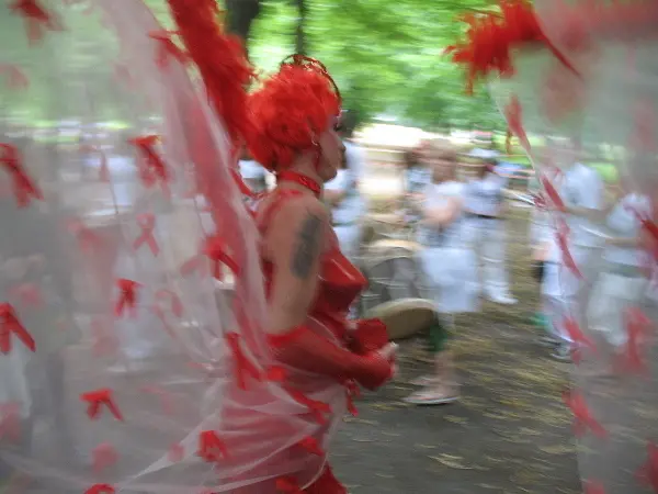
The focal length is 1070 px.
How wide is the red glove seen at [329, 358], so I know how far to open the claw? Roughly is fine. 0.1 m
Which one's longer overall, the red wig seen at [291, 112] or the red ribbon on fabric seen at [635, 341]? the red wig
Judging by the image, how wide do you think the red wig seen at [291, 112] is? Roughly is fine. 0.2 m
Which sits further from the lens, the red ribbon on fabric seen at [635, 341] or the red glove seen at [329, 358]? the red glove
